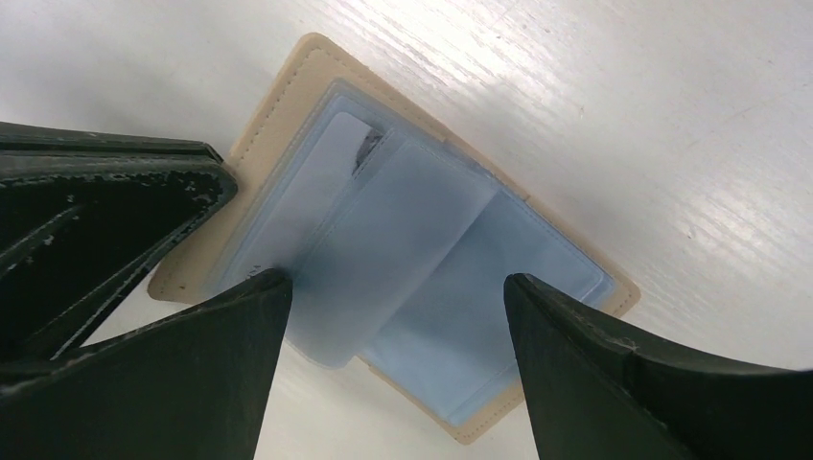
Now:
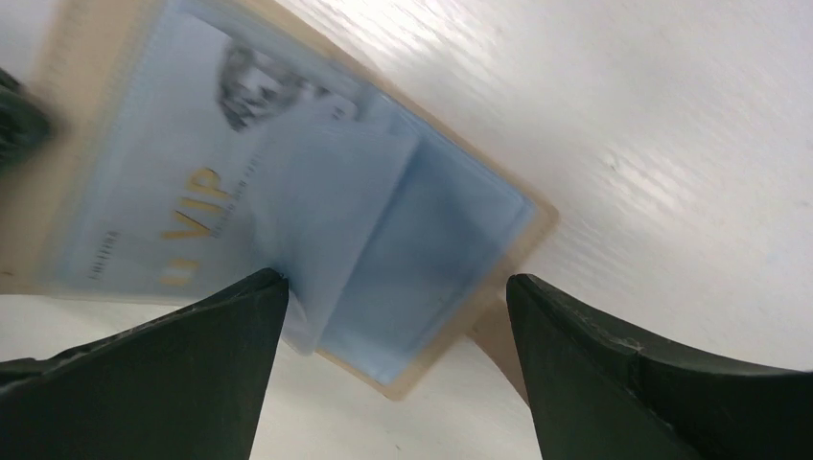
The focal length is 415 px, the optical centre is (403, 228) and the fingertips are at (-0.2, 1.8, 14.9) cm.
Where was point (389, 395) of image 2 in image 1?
[458, 438]
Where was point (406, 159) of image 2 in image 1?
[479, 206]
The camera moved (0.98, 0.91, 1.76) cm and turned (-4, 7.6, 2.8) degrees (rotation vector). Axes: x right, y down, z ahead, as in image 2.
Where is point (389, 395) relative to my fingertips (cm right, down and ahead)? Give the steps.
In image 1: (458, 438)
Lens distortion: small
Without the rotation = (458, 438) rotated by (4, -7.6, -2.8) degrees = (411, 399)
Parallax in x = 411 - 389 = 22 px
Pixels from centre = 411 - 403 = 8 px
Depth = (focal length × move right - pixels from centre × move ahead) / parallax = (415 × 0.98 - 8 × 1.76) / 22 = (406.7 - 14.08) / 22 = 392.62 / 22 = 17.8 cm
Right of the camera = (x - centre x) × depth / focal length = (389 - 403) × 17.8 / 415 = -0.6 cm
Down from the camera = (y - centre y) × depth / focal length = (395 - 228) × 17.8 / 415 = 7.2 cm
Offset = (right, down, depth) - fingertips = (-0.6, 7.2, 17.8) - (-0.2, 1.8, 14.9) = (-0.4, 5.4, 2.9) cm
Would closing now pinch that exact spot? no
